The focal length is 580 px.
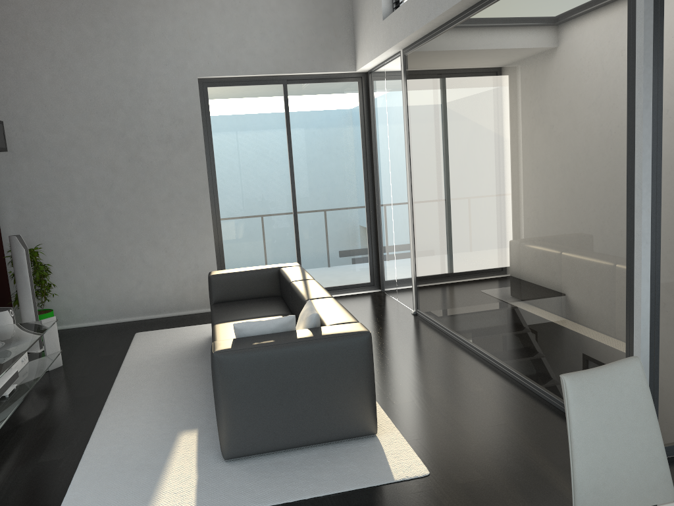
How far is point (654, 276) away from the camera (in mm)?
2877

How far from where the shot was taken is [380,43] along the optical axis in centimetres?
596

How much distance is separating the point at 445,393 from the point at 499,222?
128 cm

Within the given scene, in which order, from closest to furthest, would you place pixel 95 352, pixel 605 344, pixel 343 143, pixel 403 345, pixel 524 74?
pixel 605 344 → pixel 524 74 → pixel 403 345 → pixel 95 352 → pixel 343 143

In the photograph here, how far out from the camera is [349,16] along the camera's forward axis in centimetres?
686

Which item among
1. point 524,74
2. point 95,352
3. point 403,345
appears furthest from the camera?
point 95,352

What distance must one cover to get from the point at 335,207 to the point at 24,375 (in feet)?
12.8

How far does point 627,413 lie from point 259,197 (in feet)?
18.6

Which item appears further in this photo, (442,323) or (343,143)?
(343,143)

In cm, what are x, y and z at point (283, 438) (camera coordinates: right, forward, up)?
(-31, 333, -106)

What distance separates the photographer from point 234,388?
3219 mm

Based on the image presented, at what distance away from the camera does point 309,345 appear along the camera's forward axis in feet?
10.8

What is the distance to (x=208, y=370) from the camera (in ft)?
15.9

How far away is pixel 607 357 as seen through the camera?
319 cm

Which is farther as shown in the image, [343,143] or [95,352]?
[343,143]

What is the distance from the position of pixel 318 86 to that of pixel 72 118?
2.79 metres

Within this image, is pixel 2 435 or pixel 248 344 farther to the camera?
pixel 2 435

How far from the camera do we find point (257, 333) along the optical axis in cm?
346

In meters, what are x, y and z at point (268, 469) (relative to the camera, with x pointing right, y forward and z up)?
(-0.38, 3.19, -1.18)

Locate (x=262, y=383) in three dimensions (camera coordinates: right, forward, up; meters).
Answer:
(-0.42, 3.25, -0.72)

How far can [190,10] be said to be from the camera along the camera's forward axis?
21.2 ft

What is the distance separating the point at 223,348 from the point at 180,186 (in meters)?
3.87

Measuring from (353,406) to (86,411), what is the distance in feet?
6.79
